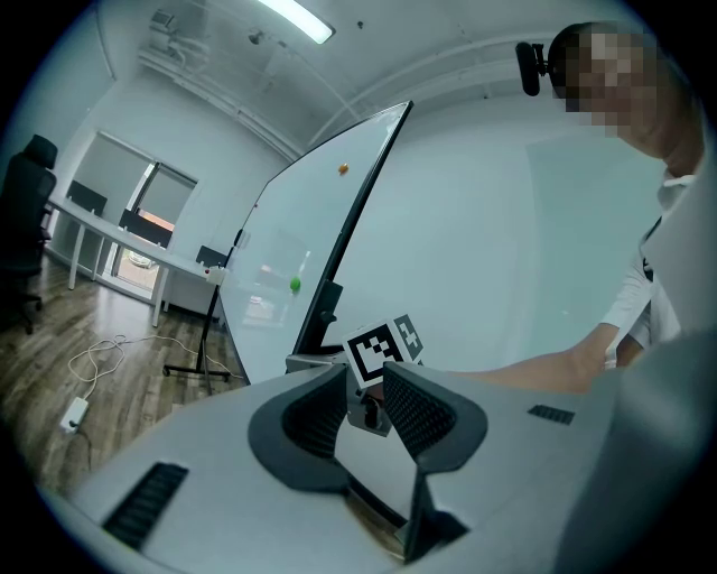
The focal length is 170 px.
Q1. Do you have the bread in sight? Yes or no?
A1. No

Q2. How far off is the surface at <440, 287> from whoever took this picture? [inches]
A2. 32.4 inches

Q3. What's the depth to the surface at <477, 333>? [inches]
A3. 24.9 inches

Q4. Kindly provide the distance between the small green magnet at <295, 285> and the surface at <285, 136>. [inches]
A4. 115.4 inches

